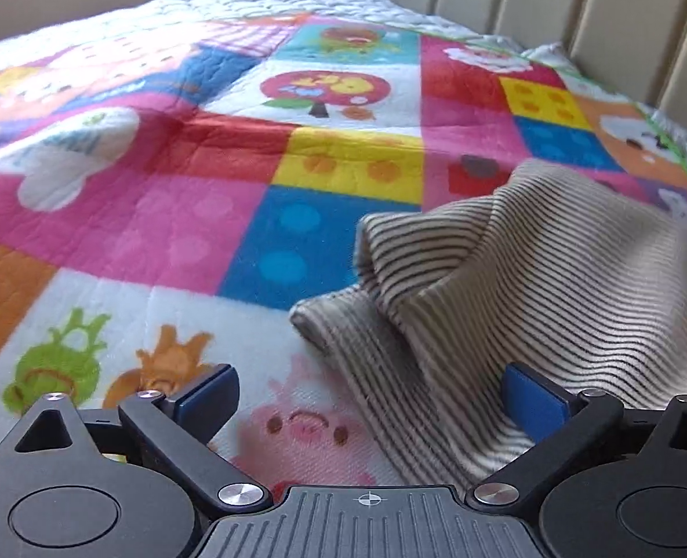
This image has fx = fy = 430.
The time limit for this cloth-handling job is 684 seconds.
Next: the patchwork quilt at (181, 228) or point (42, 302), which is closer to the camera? Point (42, 302).
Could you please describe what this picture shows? A gripper with blue pads is reaching towards a striped beige and dark cloth lying on a bright, multicoloured quilted cover with cartoon designs.
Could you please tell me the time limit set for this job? 684 seconds
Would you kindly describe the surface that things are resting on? The surface is a colourful quilted cover with patches of cartoon pictures, spread out flat.
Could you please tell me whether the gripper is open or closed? It is open.
